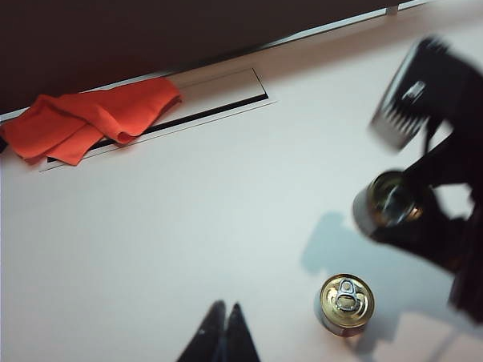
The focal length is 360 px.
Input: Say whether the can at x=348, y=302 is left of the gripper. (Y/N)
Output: N
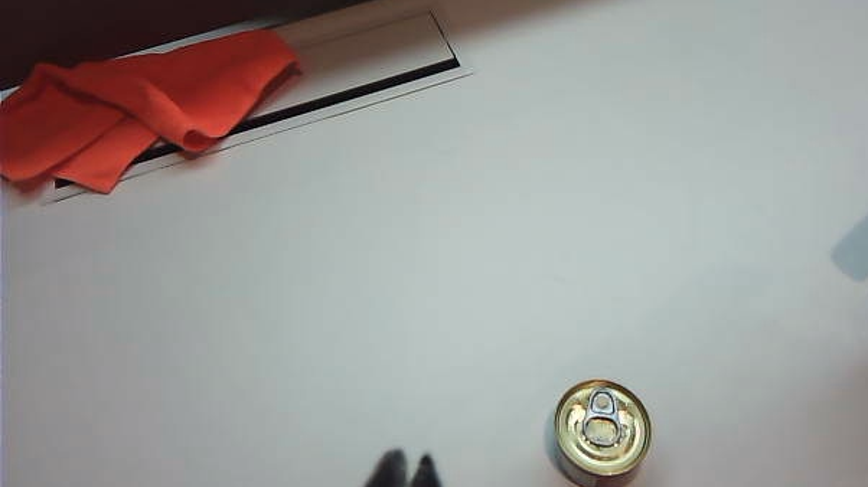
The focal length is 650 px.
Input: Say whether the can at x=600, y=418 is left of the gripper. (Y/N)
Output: N
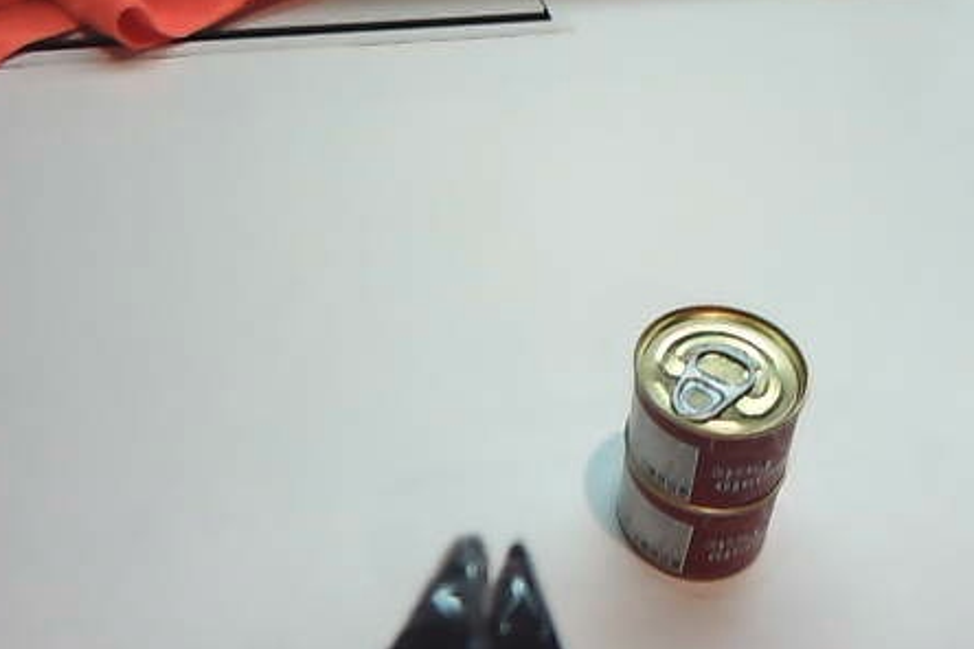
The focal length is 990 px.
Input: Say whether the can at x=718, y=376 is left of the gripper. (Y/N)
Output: N
